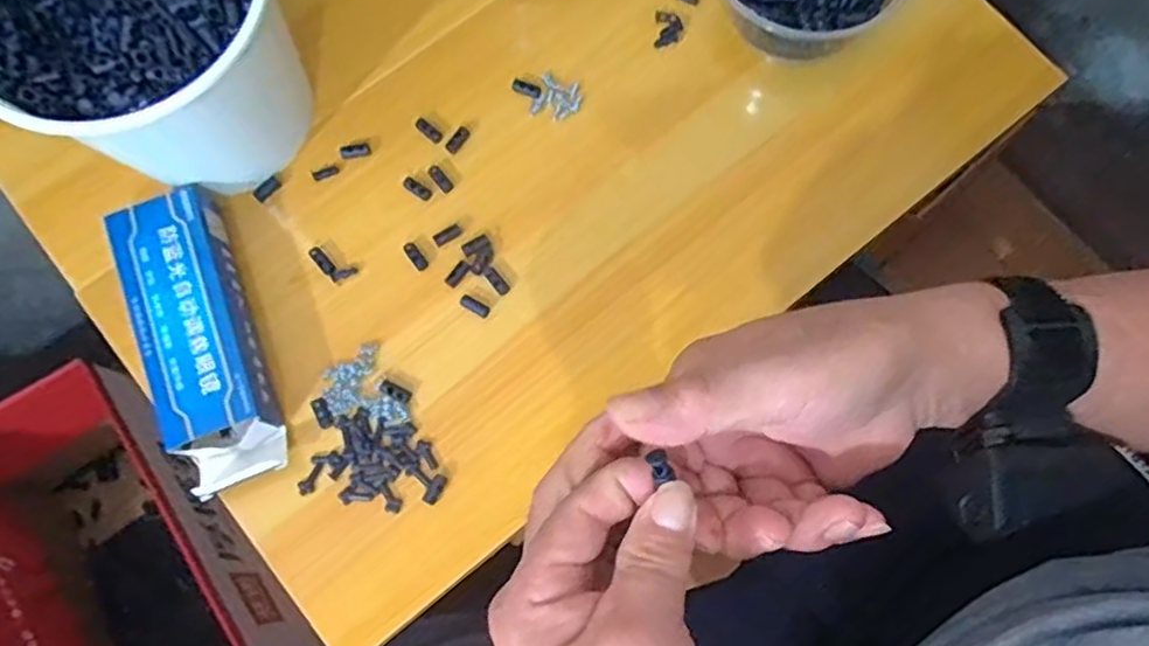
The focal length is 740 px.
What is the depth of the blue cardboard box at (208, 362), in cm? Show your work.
Edge pixels: (152, 198), (238, 485)
Physical size ≈ 17.8 cm
Size in pixels = √((238 - 152)² + (485 - 198)²) = 300 px
Depth = focal length · physical size / size in pixels = 740 · 17.8 / 300 = 43.9 cm
